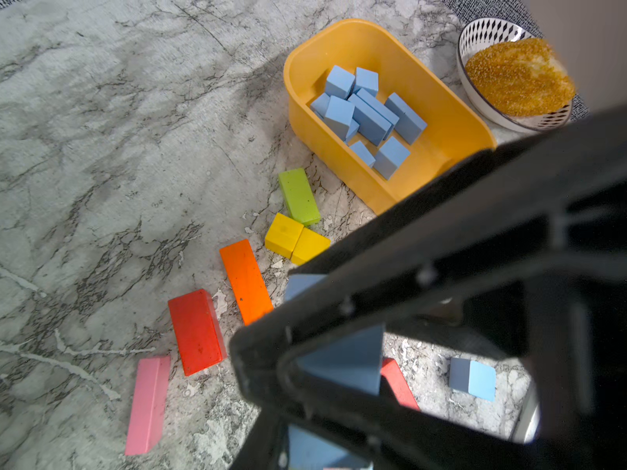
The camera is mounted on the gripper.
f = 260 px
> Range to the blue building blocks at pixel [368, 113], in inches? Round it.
12in
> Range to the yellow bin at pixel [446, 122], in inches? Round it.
13in
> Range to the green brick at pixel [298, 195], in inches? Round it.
11in
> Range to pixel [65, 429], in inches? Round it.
8in
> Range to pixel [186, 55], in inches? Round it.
13in
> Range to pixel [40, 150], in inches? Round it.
10in
